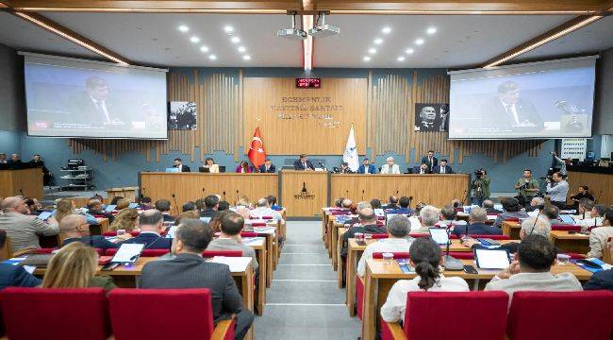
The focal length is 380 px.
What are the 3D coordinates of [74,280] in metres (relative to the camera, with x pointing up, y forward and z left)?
(-0.61, 2.09, 1.27)

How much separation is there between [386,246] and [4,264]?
111 inches

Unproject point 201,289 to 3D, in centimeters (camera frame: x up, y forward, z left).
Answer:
(-62, 199, 55)

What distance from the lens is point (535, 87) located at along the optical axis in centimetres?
1107

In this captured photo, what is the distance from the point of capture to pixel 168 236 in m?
3.90

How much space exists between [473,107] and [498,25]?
3998 mm

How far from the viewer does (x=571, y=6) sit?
22.3ft

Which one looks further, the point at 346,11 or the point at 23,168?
the point at 23,168

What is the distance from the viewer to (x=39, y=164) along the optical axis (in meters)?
10.3

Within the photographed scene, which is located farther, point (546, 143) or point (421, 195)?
point (546, 143)

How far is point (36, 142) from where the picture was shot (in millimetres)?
12703

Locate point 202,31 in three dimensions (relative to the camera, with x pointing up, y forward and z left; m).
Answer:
(3.12, 8.64, 2.35)

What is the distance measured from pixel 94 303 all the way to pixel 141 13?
688 cm

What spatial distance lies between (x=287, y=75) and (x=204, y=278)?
1080 centimetres

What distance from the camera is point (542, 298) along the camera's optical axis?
2004 millimetres

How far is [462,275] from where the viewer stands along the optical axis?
2984 mm

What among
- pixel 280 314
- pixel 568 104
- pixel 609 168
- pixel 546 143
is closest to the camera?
pixel 280 314

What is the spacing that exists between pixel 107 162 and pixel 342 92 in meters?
8.16

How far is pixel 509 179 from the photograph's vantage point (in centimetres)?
1288

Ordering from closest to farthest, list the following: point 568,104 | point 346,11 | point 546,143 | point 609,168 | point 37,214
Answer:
point 37,214
point 346,11
point 609,168
point 568,104
point 546,143

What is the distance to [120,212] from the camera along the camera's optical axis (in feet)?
15.0

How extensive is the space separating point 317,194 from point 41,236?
6.02 m

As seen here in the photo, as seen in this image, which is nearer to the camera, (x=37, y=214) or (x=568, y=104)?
(x=37, y=214)
